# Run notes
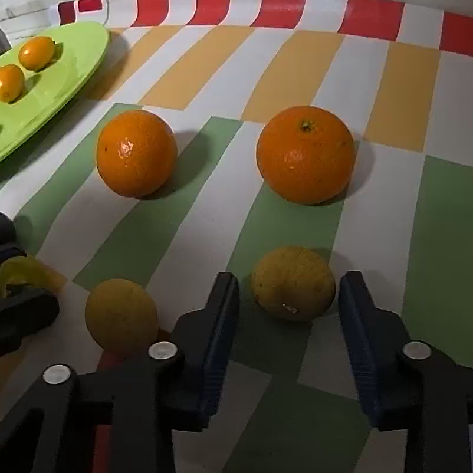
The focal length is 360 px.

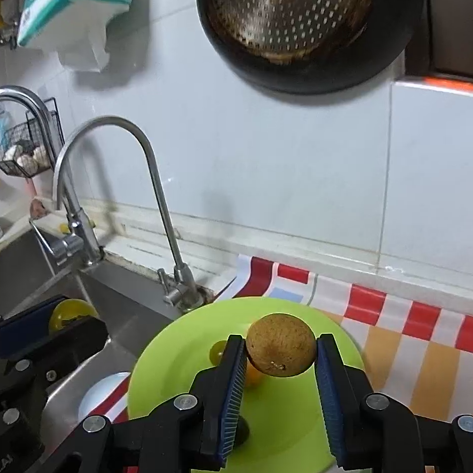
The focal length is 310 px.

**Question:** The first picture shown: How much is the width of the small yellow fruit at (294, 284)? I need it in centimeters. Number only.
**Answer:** 2.8

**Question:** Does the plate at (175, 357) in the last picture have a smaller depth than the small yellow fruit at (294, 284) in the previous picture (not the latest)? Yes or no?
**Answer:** No

